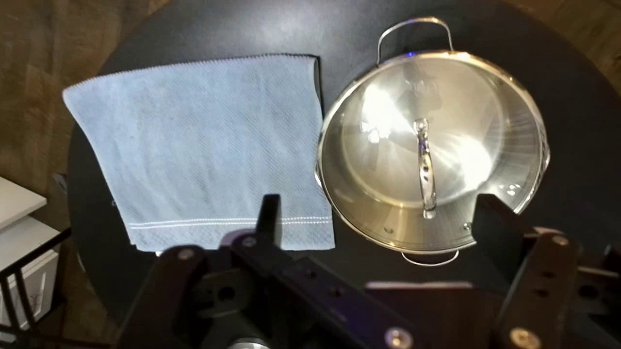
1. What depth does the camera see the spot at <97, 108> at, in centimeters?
61.0 centimetres
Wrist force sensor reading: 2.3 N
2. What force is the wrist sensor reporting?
2.3 N
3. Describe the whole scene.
A blue cloth lies on the left side of a dark round table, and a shiny metal pot with a clear lid sits on the right. Dark gripper parts show along the bottom edge. A wood-look floor and part of a white piece of furniture can be seen around the table.
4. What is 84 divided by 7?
84 divided by 7 is 12.
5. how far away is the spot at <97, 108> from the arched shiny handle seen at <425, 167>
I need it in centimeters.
55.3 centimetres
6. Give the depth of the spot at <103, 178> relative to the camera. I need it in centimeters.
67.8 centimetres
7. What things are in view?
Blue cloth, metal pot, clear lid, dark table, gripper, white furniture, floor
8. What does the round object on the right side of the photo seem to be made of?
Shiny metal and clear glass
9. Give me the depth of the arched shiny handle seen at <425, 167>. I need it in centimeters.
35.9 centimetres
